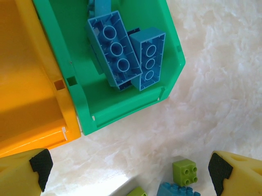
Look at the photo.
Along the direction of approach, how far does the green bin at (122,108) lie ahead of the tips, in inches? 3.7
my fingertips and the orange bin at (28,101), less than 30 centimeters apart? Yes
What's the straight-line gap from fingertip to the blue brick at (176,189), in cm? 19.1
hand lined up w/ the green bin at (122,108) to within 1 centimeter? No
